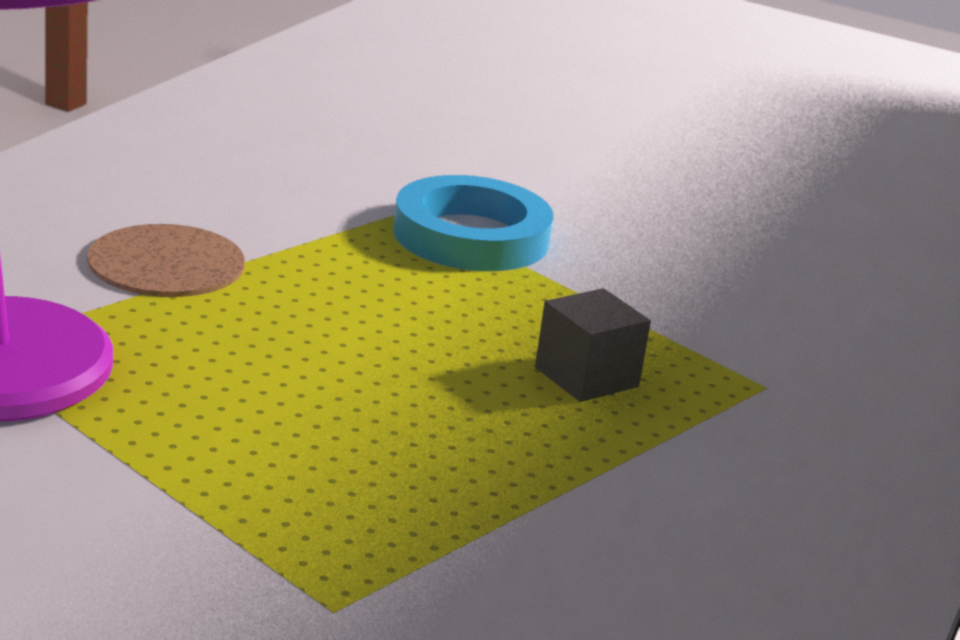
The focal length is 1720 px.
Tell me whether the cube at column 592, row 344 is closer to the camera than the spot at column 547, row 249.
yes

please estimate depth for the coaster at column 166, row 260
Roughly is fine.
115 cm

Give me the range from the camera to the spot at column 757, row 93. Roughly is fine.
161 cm

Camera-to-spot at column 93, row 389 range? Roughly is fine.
99 cm

